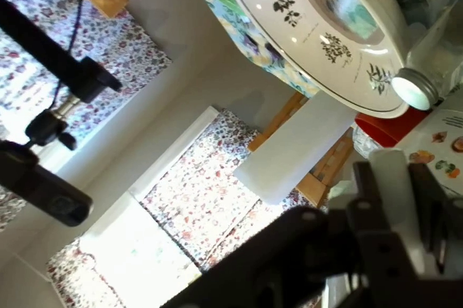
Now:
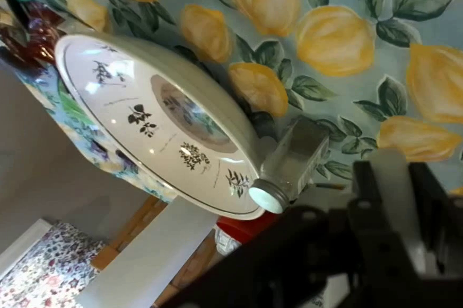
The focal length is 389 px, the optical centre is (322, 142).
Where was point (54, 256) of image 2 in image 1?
[221, 138]
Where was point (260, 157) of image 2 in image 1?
[407, 46]
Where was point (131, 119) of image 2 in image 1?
[276, 7]
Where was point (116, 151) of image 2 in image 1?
[265, 44]
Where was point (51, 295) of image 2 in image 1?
[220, 169]
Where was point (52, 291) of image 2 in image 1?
[221, 166]
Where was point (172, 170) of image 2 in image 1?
[315, 62]
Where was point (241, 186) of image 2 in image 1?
[382, 82]
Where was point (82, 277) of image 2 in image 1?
[242, 157]
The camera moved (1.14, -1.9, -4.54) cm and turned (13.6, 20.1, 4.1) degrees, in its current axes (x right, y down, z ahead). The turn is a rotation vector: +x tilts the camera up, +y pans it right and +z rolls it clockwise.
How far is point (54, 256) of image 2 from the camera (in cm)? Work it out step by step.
In image 1: (221, 138)
Lens distortion: small
Corrected for the turn = (221, 138) rotated by (-13.6, -20.1, -4.1) degrees = (50, 255)
Disparity in x = 50 - 54 = -4 px, too small to triangulate
Estimated depth ≈ 177.6 cm
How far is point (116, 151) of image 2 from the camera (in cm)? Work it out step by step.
In image 1: (265, 44)
Lens distortion: small
Corrected for the turn = (265, 44) rotated by (-13.6, -20.1, -4.1) degrees = (111, 143)
Disparity in y = 143 - 151 = -8 px, too small to triangulate
Estimated depth ≈ 91.6 cm
